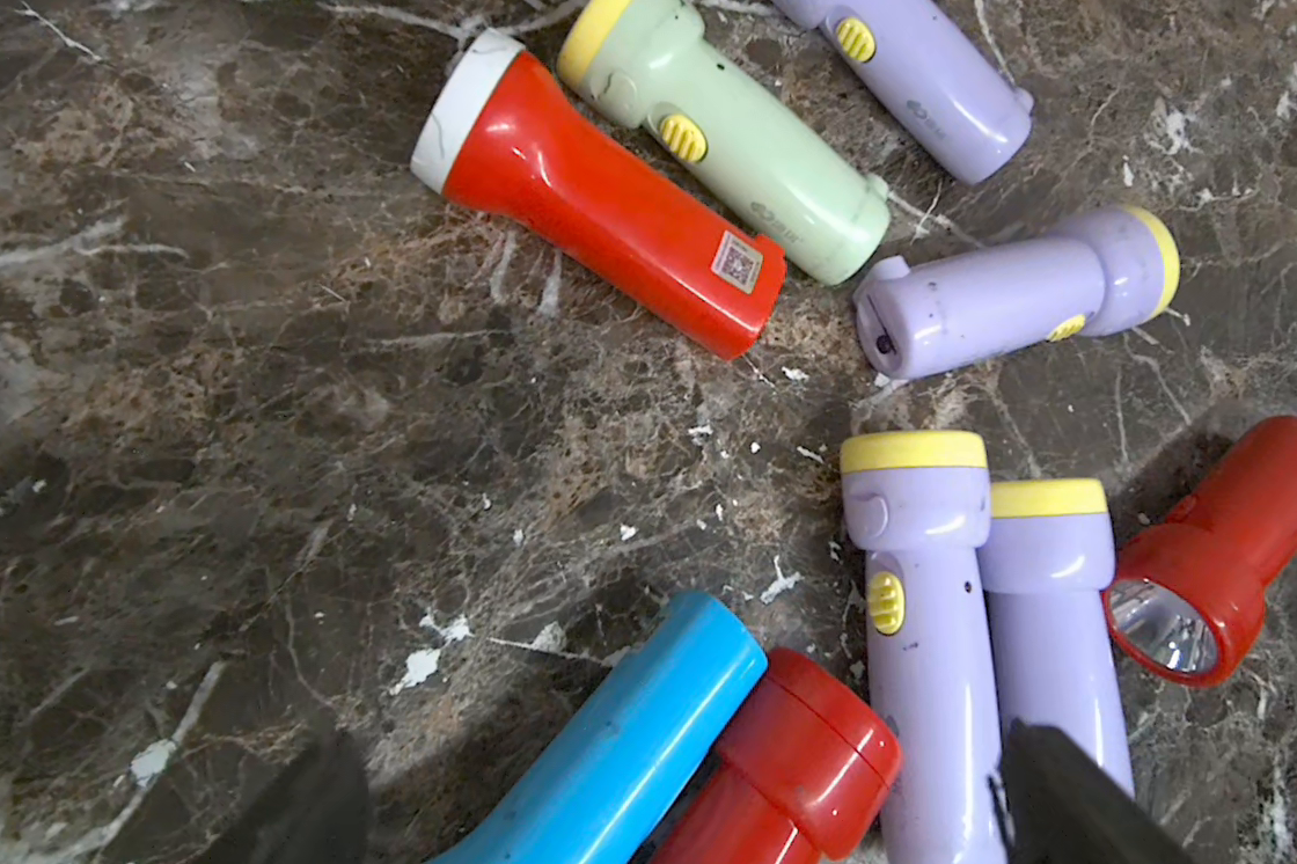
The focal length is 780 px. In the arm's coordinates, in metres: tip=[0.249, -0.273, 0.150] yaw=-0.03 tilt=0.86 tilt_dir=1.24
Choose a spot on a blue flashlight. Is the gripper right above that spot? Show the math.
Blue flashlight: at (569, 815)
Spot straight below the gripper: (517, 693)
Error right in the image ~ 0.010 m
Error up in the image ~ -0.023 m
Image right, in the arm's axes = (cos(yaw), sin(yaw)) = (cos(-0.03), sin(-0.03)) = (1.000, -0.030)
Image up, in the arm's axes = (-sin(yaw), cos(yaw)) = (0.030, 1.000)
Move = error right * image right + error up * image up = 0.010 * (1.000, -0.030) + (-0.023) * (0.030, 1.000) = (0.009, -0.023) m
Target = tip + move = (0.249, -0.273) + (0.009, -0.023) = (0.258, -0.296) m
Distance to move = sqrt(0.009**2 + (-0.023)**2) = 0.025 m
Lined up (within 0.02 m)? 0.025 >= 0.02, so no
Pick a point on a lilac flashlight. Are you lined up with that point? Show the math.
Lilac flashlight: at (903, 60)
Spot straight below the gripper: (517, 693)
Error right in the image ~ 0.128 m
Error up in the image ~ 0.210 m
Image right, in the arm's axes = (cos(yaw), sin(yaw)) = (cos(-0.03), sin(-0.03)) = (1.000, -0.030)
Image up, in the arm's axes = (-sin(yaw), cos(yaw)) = (0.030, 1.000)
Move = error right * image right + error up * image up = 0.128 * (1.000, -0.030) + 0.210 * (0.030, 1.000) = (0.134, 0.206) m
Target = tip + move = (0.249, -0.273) + (0.134, 0.206) = (0.383, -0.067) m
Distance to move = sqrt(0.134**2 + 0.206**2) = 0.246 m
Lined up (within 0.02 m)? 0.246 >= 0.02, so no
